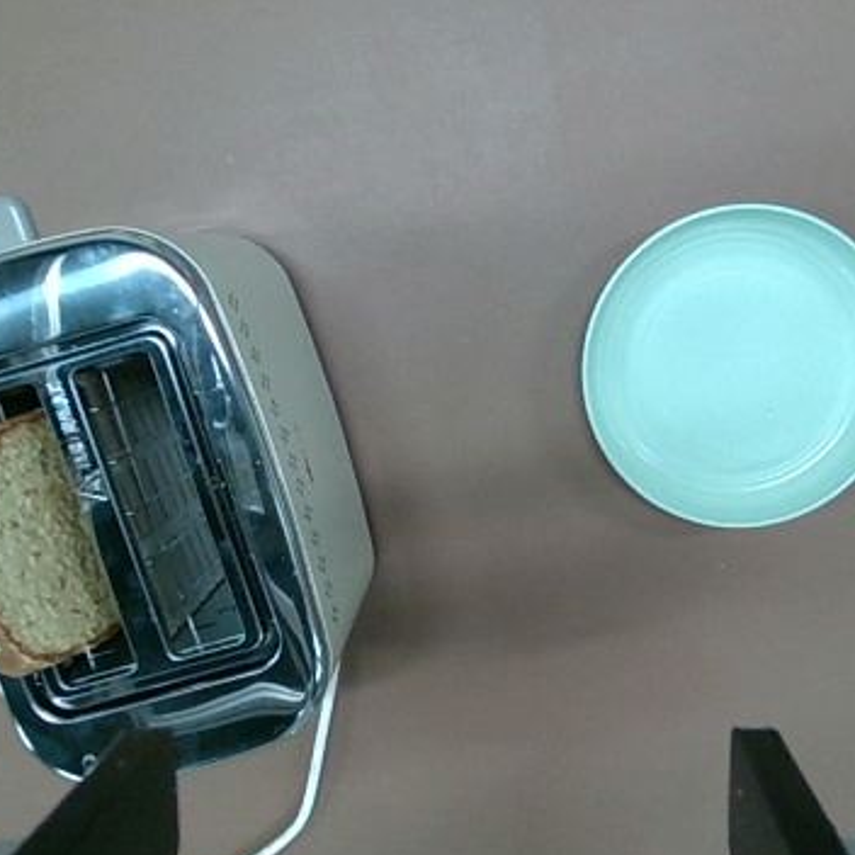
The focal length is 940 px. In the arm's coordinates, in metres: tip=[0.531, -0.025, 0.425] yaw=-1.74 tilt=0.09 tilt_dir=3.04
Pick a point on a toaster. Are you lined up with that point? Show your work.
Toaster: at (163, 350)
Where the gripper would land: (495, 372)
Gap right in the picture ≈ -0.139 m
Gap up in the picture ≈ 0.040 m
Picture right, in the arm's axes = (cos(yaw), sin(yaw)) = (cos(-1.74), sin(-1.74)) = (-0.168, -0.986)
Picture up, in the arm's axes = (-sin(yaw), cos(yaw)) = (0.986, -0.168)
Move = gap right * picture right + gap up * picture up = -0.139 * (-0.168, -0.986) + 0.040 * (0.986, -0.168) = (0.063, 0.130) m
Goal = tip + move = (0.531, -0.025) + (0.063, 0.130) = (0.594, 0.105) m
Distance to move = sqrt(0.063^2 + 0.130^2) = 0.144 m
Lined up (within 0.02 m)? 0.144 >= 0.02, so no
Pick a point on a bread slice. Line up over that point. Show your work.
Bread slice: at (8, 550)
Where the gripper would land: (495, 372)
Gap right in the picture ≈ -0.200 m
Gap up in the picture ≈ -0.038 m
Picture right, in the arm's axes = (cos(yaw), sin(yaw)) = (cos(-1.74), sin(-1.74)) = (-0.168, -0.986)
Picture up, in the arm's axes = (-sin(yaw), cos(yaw)) = (0.986, -0.168)
Move = gap right * picture right + gap up * picture up = -0.200 * (-0.168, -0.986) + (-0.038) * (0.986, -0.168) = (-0.004, 0.204) m
Goal = tip + move = (0.531, -0.025) + (-0.004, 0.204) = (0.527, 0.179) m
Distance to move = sqrt((-0.004)^2 + 0.204^2) = 0.204 m
Lined up to begin with (within 0.02 m)? 0.204 >= 0.02, so no
